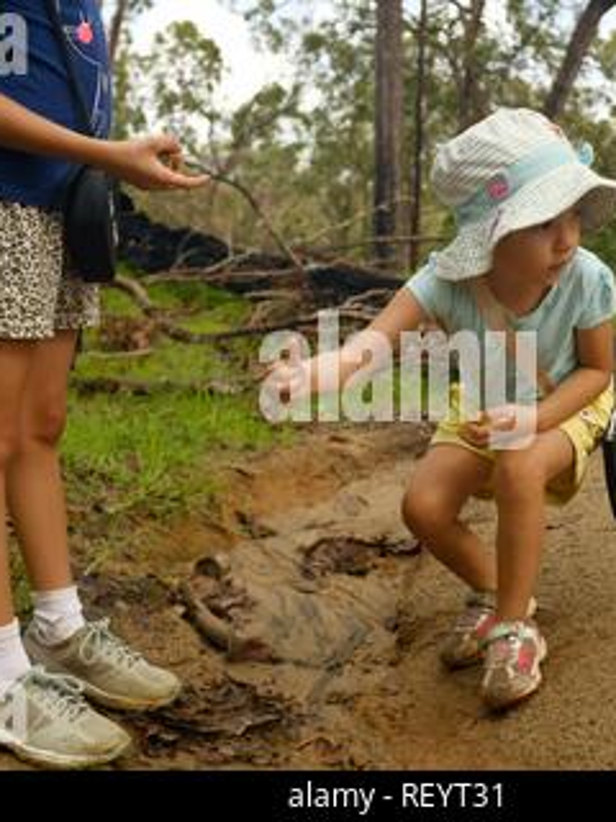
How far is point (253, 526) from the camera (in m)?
3.822
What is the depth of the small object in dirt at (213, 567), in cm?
317.2
